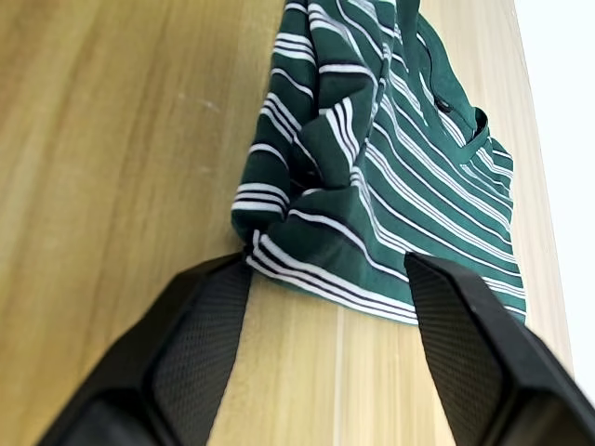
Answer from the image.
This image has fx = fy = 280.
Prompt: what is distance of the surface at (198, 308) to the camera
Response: 6.3 centimeters

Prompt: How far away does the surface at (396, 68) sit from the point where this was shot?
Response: 19.1 centimeters

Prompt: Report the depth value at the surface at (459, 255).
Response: 22.6 centimeters

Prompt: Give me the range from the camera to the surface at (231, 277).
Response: 7.8 centimeters

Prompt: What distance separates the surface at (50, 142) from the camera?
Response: 8.5 centimeters

